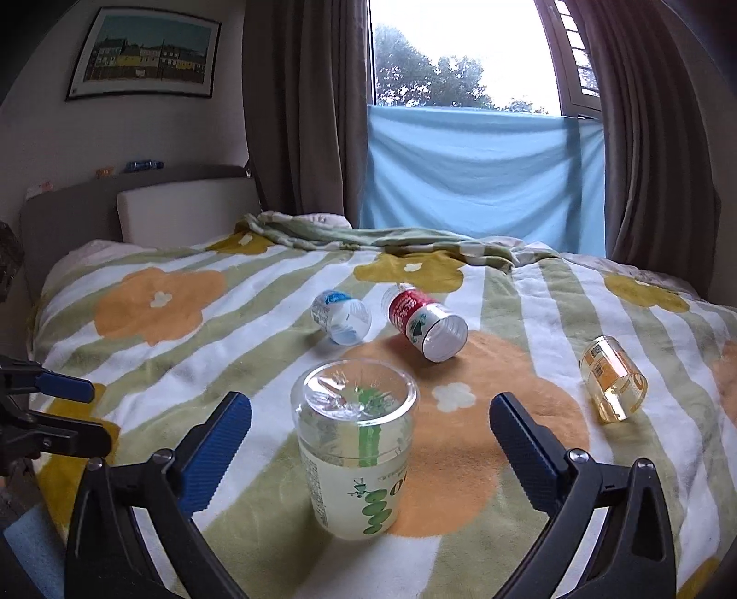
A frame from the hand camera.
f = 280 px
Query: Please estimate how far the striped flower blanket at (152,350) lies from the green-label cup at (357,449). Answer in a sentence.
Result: The distance is about 39.7 centimeters.
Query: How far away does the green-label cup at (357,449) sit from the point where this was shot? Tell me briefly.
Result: Somewhere near 11.0 centimeters.
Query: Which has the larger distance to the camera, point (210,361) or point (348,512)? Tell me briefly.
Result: point (210,361)
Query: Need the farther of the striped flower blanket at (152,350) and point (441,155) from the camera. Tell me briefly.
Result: Point (441,155), I'd say.
